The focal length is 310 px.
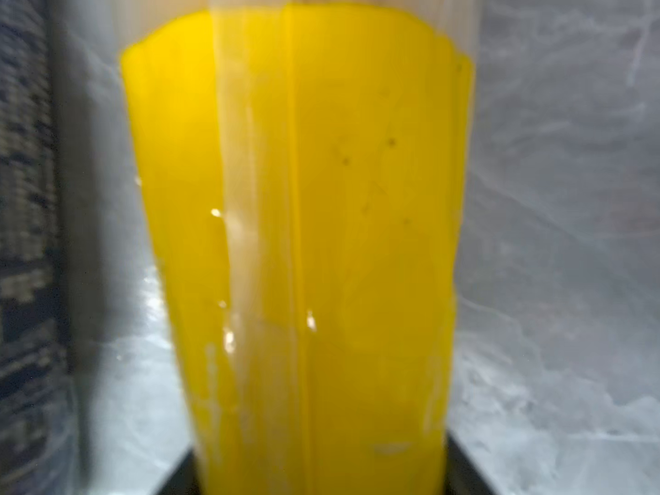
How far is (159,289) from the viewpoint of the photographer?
82mm

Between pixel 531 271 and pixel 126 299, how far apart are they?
0.362 ft

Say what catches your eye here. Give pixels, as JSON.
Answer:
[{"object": "yellow-ended spaghetti bag", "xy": [299, 214]}]

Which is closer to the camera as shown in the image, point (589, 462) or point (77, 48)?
point (77, 48)

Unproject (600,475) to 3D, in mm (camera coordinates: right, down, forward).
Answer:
(83, 66, 99)

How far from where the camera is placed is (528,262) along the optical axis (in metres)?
0.085

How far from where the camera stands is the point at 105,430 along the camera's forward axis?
90 millimetres

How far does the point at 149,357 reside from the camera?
0.086 metres

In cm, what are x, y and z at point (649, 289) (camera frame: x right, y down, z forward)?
(8.8, 1.1, 8.8)

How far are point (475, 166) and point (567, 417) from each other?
3.02 inches

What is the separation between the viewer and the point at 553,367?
92mm

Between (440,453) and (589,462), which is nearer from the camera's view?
(440,453)

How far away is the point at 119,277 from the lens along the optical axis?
81 millimetres

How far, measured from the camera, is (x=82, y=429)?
0.090m

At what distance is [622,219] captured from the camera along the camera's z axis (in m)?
0.084

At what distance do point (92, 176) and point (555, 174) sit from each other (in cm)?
11.9

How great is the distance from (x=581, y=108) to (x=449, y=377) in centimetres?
7.4
